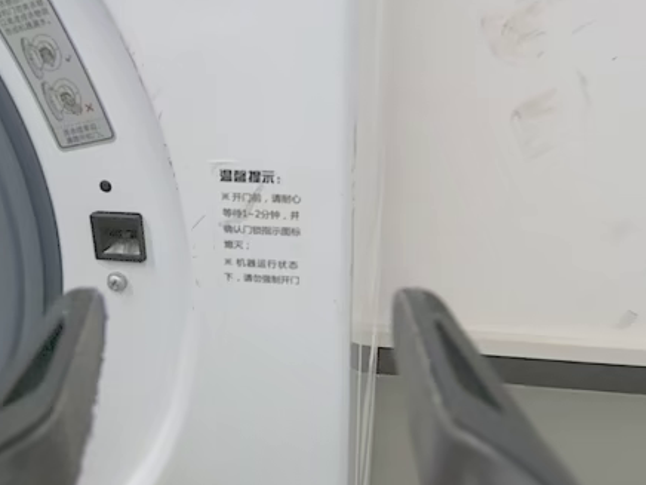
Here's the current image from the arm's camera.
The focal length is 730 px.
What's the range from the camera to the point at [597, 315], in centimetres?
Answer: 93.3 cm
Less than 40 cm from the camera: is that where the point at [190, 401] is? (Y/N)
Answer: Y
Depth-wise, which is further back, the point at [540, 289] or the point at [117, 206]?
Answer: the point at [540, 289]
